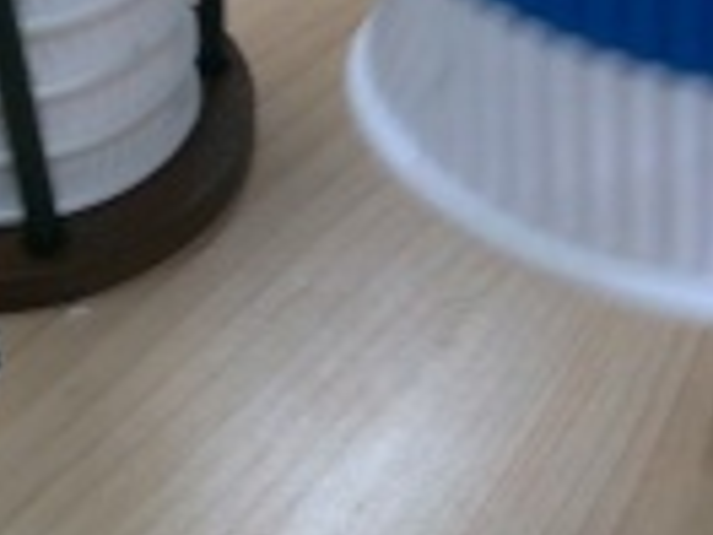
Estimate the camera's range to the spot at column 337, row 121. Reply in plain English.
Relative to the camera, the spot at column 337, row 121 sits at a depth of 282 mm.
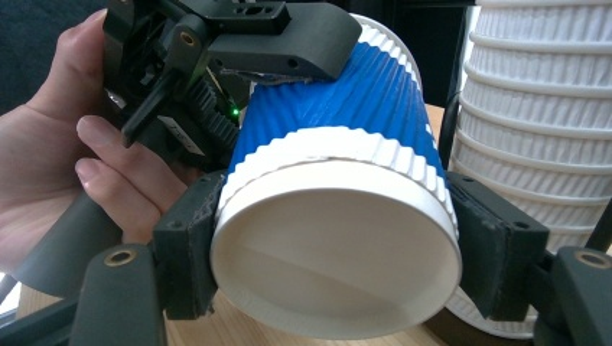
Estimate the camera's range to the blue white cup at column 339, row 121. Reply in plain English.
Relative to the camera, the blue white cup at column 339, row 121 sits at a depth of 69 mm.
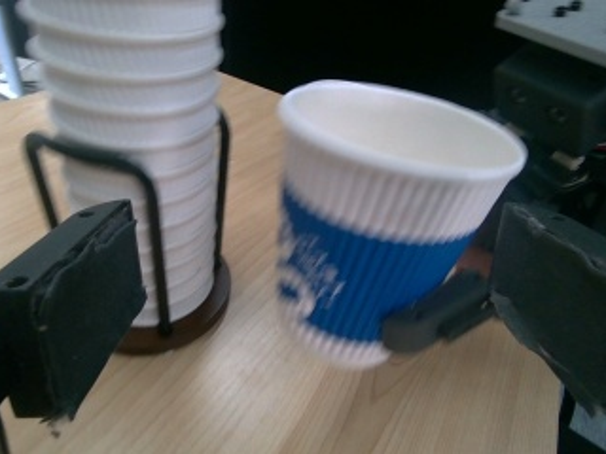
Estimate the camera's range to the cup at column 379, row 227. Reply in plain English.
Relative to the camera, the cup at column 379, row 227 sits at a depth of 118 mm.
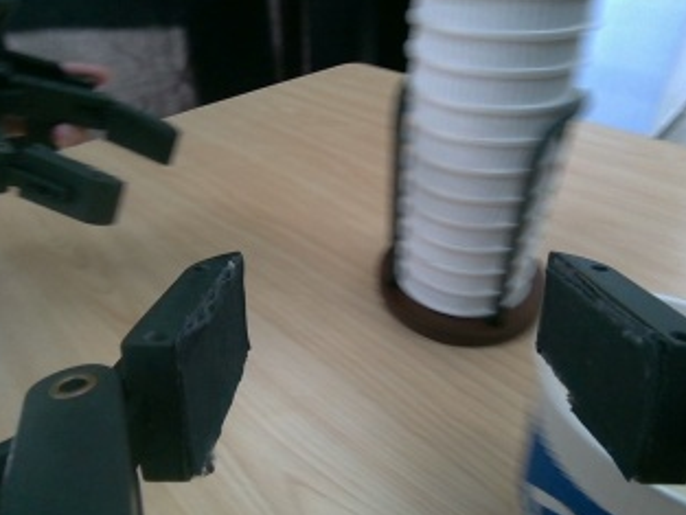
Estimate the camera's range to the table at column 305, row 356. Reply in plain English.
Relative to the camera, the table at column 305, row 356 sits at a depth of 268 mm.
